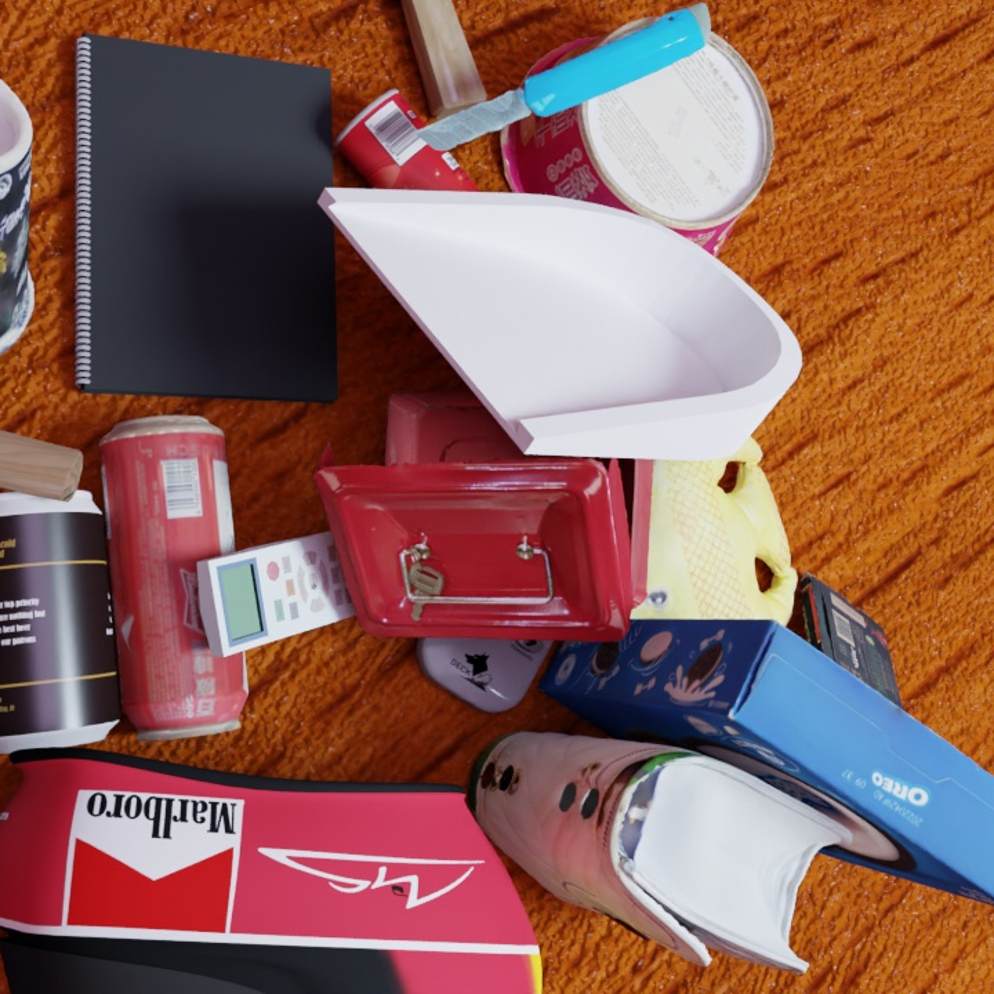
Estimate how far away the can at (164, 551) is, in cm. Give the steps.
Edge pixels: (159, 415), (188, 736)
Physical size across the line of sight ≈ 17.4 cm
Apparent size = √((188 - 159)² + (736 - 415)²) = 322 px
Focal length ≈ 1270 px
Depth = focal length · physical size / apparent size = 1270 · 17.4 / 322 = 68.6 cm
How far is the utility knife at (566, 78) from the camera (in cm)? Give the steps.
Edge pixels: (430, 147), (709, 19)
Physical size across the line of sight ≈ 18.3 cm
Apparent size = √((709 - 430)² + (147 - 19)²) = 307 px
Depth = focal length · physical size / apparent size = 1270 · 18.3 / 307 = 75.7 cm
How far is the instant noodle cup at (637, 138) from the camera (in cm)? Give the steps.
Edge pixels: (528, 74), (774, 152)
Physical size across the line of sight ≈ 16.8 cm
Apparent size = √((774 - 528)² + (152 - 74)²) = 258 px
Depth = focal length · physical size / apparent size = 1270 · 16.8 / 258 = 82.7 cm
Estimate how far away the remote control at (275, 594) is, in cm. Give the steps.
Edge pixels: (200, 612), (341, 570)
Physical size across the line of sight ≈ 8.1 cm
Apparent size = √((341 - 200)² + (612 - 570)²) = 147 px
Depth = focal length · physical size / apparent size = 1270 · 8.1 / 147 = 70.0 cm
